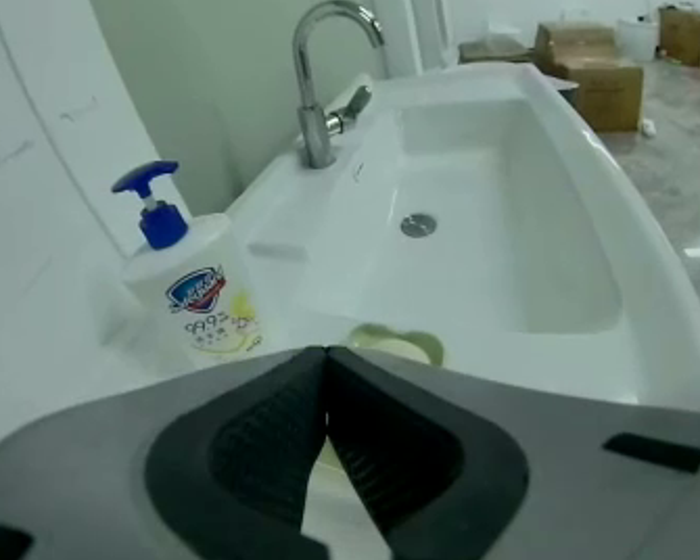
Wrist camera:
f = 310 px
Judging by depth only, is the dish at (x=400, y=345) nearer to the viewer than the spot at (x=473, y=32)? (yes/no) yes
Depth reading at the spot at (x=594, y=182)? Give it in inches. 13.2 in
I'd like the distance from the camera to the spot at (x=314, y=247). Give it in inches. 15.1 in
